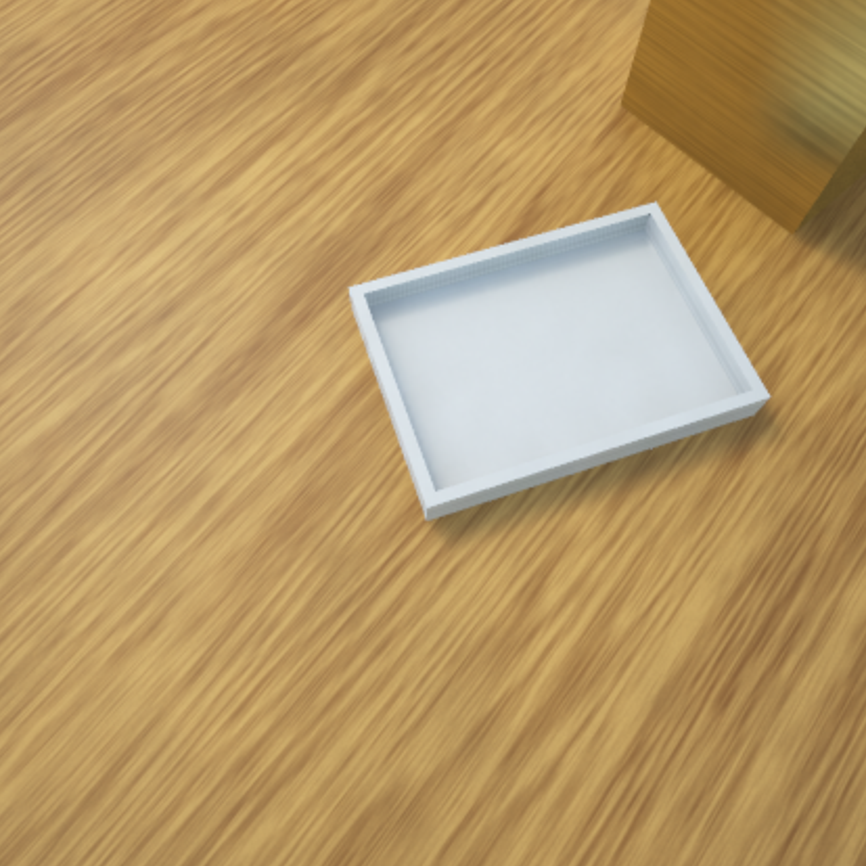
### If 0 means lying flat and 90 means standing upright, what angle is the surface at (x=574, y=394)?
0 degrees

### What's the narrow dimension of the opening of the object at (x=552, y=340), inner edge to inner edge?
78 mm

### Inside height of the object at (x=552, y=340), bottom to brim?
9 mm

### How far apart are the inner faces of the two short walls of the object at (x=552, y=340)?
111 mm

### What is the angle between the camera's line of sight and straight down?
24 degrees

